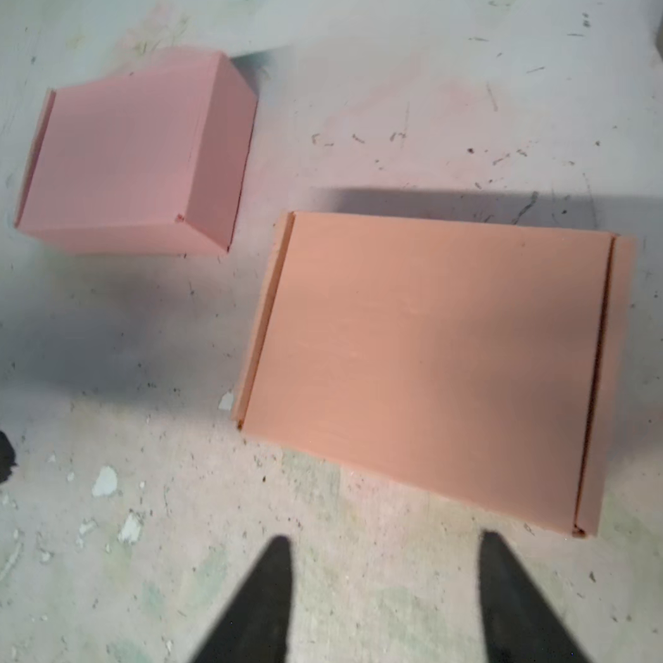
1. Actual length of the box @ (434, 355), please. Answer in a sentence.
Based on the photo, the length of the box @ (434, 355) is estimated at 6.1 inches.
2. Tell me the distance between the camera and the box @ (434, 355). Answer in a sentence.
The distance between the lens and the box @ (434, 355) is 7.0 inches.
